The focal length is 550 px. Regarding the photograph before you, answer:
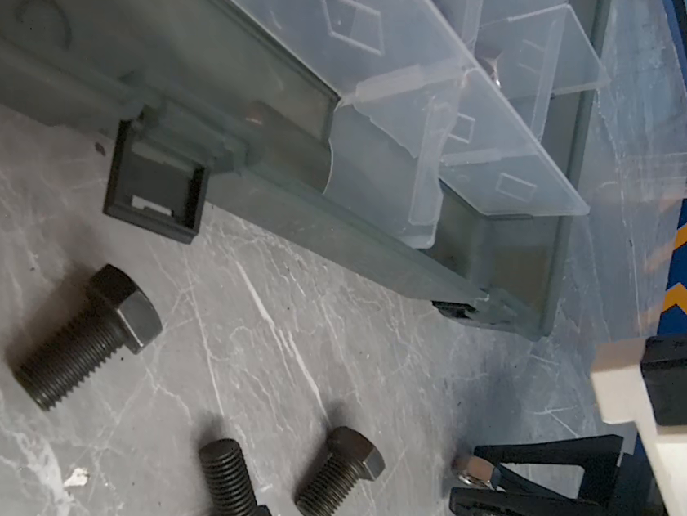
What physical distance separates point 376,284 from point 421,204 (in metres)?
0.080

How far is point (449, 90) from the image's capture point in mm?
212

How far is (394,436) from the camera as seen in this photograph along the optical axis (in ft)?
0.977

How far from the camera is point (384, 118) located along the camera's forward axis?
25.0cm

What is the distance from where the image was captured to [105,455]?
161 mm

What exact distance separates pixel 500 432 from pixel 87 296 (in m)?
0.334

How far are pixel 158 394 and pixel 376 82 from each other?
136 mm

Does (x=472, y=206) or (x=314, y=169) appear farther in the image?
(x=472, y=206)

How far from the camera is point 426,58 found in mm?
209

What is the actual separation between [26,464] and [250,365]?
0.299ft

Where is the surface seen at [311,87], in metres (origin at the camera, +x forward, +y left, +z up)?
(0.233, 0.015, 0.063)

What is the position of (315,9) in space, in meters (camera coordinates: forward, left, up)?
(0.191, 0.011, 0.074)

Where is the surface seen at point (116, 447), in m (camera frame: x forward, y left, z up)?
(0.164, 0.074, -0.058)

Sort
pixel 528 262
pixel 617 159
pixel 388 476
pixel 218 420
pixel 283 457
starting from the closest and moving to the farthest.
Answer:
1. pixel 218 420
2. pixel 283 457
3. pixel 388 476
4. pixel 528 262
5. pixel 617 159

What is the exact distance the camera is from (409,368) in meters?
0.306

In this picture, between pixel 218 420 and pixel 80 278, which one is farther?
pixel 218 420

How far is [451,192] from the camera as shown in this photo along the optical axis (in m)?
0.326

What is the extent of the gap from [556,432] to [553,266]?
0.749 ft

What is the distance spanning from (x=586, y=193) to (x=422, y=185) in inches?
13.80

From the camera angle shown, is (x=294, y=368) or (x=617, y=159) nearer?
(x=294, y=368)

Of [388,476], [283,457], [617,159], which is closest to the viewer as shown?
[283,457]

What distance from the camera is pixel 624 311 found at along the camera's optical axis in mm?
632

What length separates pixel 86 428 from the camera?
0.156 m
